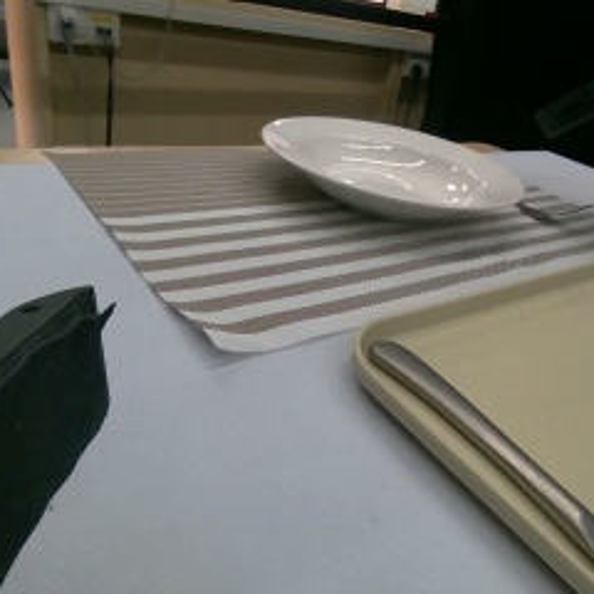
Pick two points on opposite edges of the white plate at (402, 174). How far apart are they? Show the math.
Actual size ~ 19.1 cm
Edges: (267, 147), (520, 197)
Size in pixels = sqrt((520 - 267)**2 + (197 - 147)**2) = 258 px
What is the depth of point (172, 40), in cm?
149.6
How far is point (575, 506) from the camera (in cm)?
17.9
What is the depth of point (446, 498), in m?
0.185
